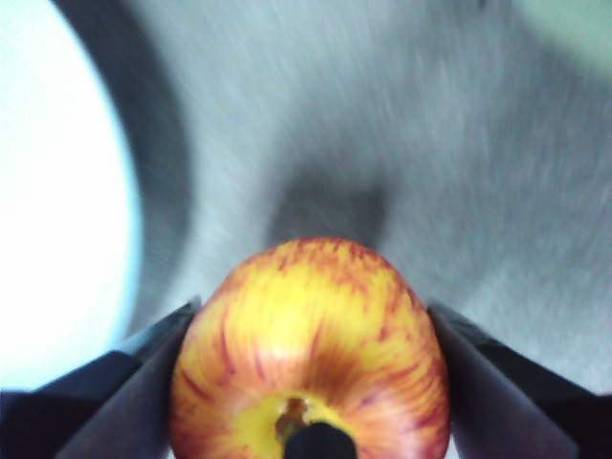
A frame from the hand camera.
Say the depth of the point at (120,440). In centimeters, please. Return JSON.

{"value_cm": 8.4}

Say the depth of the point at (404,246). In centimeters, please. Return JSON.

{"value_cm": 16.1}

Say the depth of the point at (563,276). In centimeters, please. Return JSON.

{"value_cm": 16.0}

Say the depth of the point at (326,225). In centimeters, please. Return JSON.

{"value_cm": 16.1}

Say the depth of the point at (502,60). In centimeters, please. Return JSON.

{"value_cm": 14.7}

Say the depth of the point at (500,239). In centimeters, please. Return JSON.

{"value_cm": 15.9}

